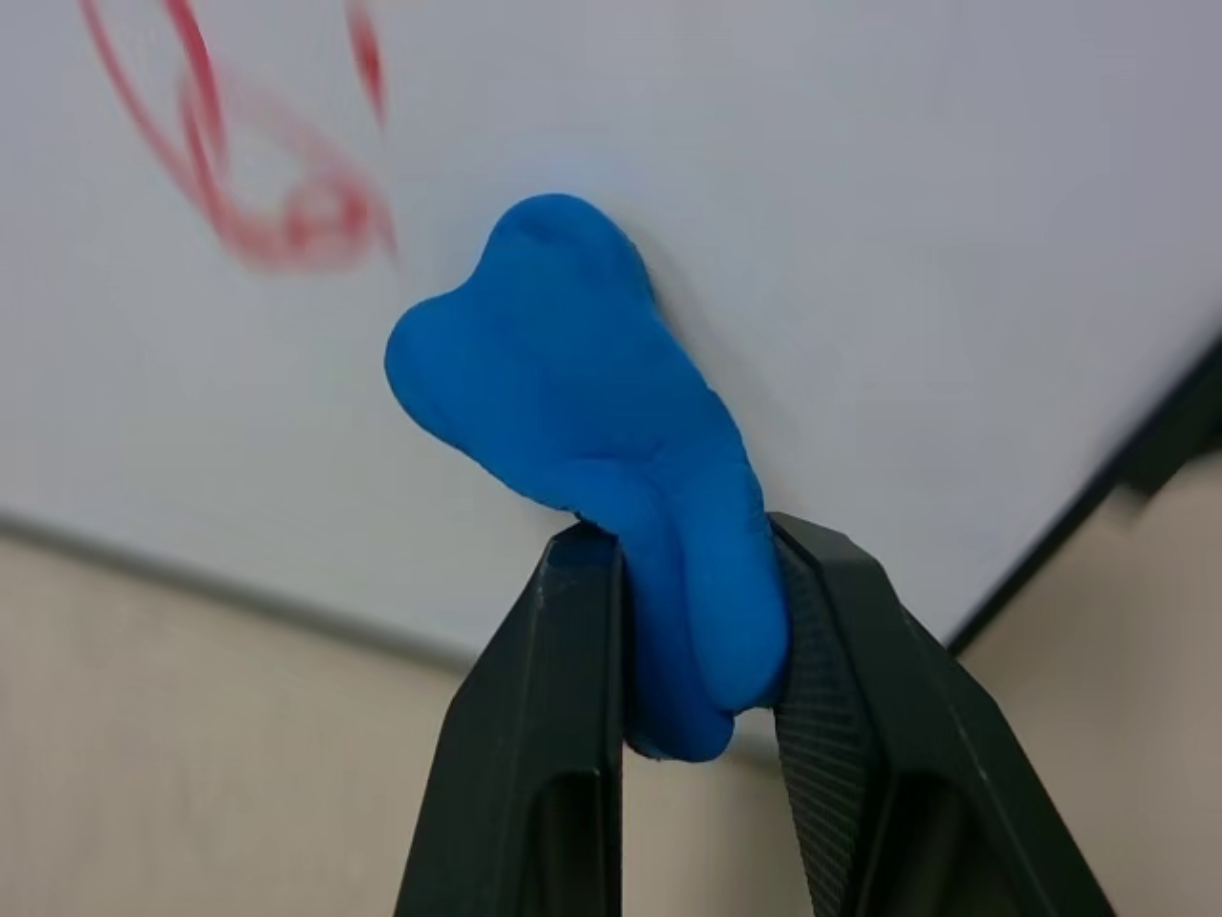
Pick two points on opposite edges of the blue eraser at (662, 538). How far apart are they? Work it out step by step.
Real span ~ 6.6 cm
Endpoints: (477, 266), (769, 694)
Span in pixels = sqrt((769 - 477)**2 + (694 - 266)**2) = 518 px
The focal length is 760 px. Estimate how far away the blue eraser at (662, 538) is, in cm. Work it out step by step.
Depth = focal length * real span / span in pixels = 760 * 6.6 / 518 = 9.7 cm
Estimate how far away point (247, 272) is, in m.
0.13
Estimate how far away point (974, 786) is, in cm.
6.1
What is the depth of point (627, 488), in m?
0.09
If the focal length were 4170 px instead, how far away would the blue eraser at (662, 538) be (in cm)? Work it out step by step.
Depth = focal length * real span / span in pixels = 4170 * 6.6 / 518 = 53.1 cm
